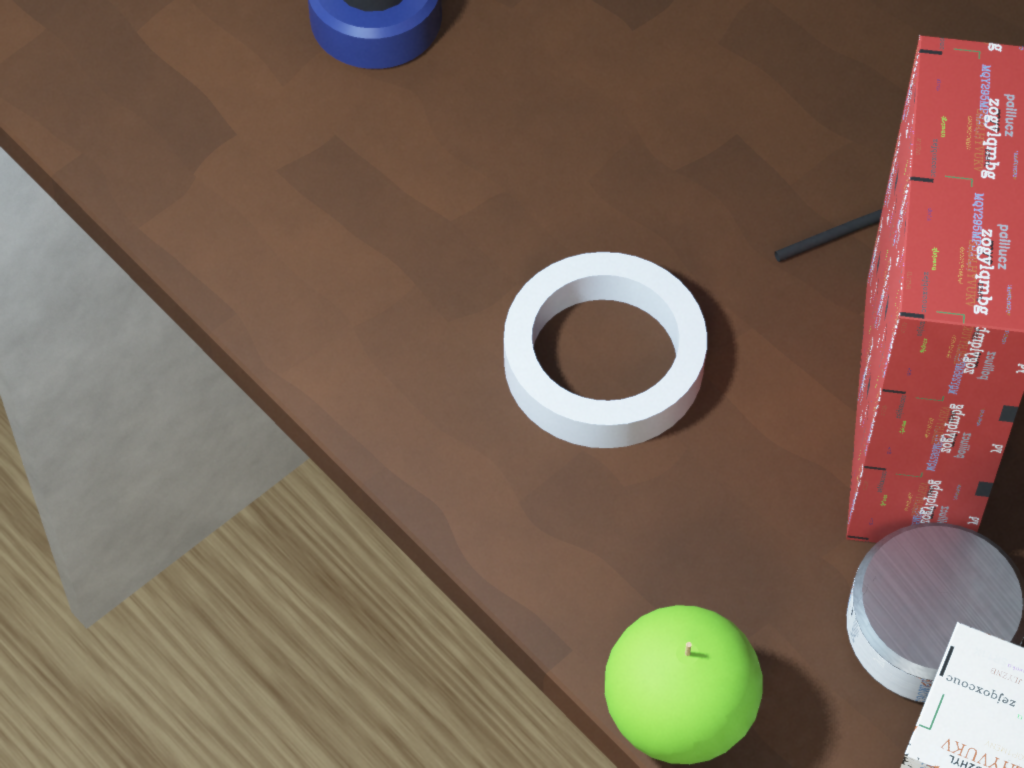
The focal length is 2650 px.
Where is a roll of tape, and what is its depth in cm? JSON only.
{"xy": [615, 285], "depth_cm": 138.8}
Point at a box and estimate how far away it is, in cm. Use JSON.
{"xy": [944, 297], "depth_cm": 115.2}
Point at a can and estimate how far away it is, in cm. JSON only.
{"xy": [929, 602], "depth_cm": 127.2}
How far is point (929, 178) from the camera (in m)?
1.184
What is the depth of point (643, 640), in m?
1.230
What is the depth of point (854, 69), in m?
1.478
